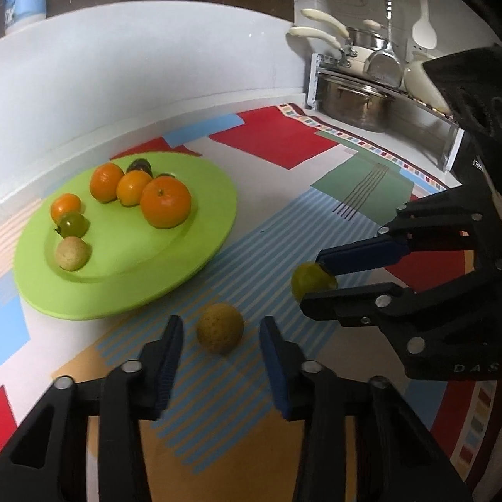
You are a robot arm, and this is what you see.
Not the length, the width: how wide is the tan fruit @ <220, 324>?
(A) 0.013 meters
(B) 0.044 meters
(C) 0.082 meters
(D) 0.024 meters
D
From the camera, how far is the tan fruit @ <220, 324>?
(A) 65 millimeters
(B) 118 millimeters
B
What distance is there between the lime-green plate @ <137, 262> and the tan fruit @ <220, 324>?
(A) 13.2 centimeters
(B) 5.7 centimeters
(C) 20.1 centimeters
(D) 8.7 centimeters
D
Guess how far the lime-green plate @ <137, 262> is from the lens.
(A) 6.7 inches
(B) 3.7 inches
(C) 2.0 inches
A
